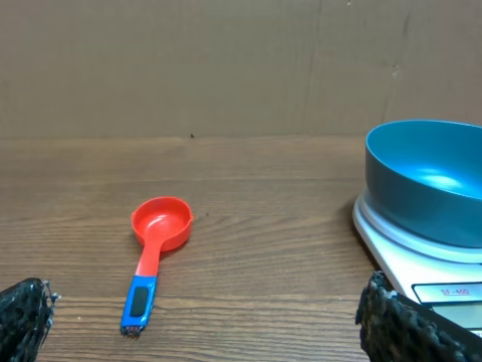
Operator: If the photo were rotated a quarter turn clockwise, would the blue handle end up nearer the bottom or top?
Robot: Top.
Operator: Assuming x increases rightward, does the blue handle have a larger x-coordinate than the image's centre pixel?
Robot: No.
